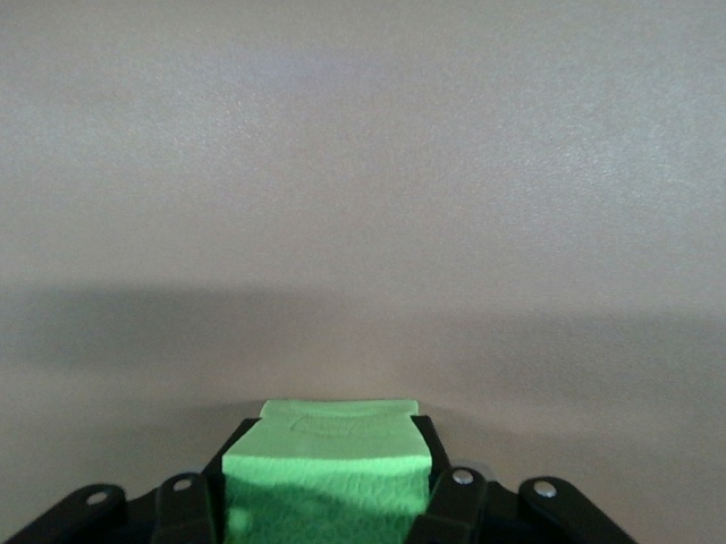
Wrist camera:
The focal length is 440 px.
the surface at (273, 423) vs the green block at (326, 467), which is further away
surface at (273, 423)
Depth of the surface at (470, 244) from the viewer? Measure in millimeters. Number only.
166
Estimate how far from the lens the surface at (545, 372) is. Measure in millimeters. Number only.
168
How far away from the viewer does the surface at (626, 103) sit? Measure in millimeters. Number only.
158
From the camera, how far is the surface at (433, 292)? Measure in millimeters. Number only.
169
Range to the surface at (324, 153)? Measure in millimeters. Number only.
167
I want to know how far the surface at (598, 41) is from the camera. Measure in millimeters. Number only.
157
